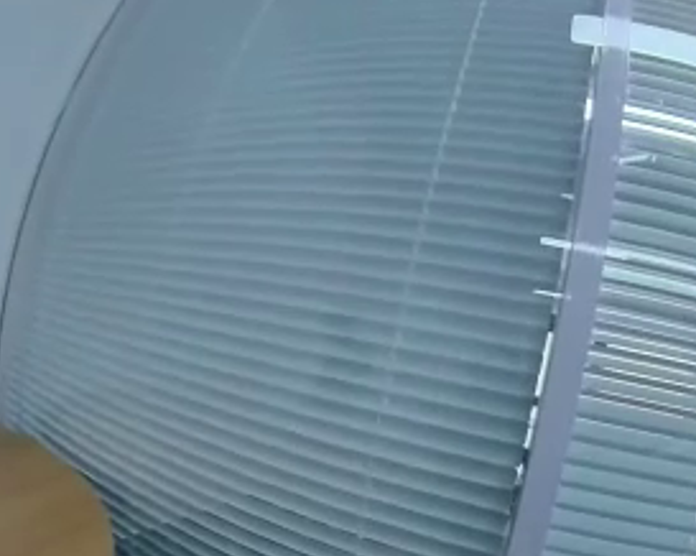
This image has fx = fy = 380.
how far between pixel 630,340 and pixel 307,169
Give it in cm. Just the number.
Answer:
39.9
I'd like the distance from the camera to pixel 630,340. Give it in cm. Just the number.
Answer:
27.2
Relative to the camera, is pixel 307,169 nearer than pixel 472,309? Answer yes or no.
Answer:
no
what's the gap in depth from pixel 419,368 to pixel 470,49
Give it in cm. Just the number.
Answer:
8.7
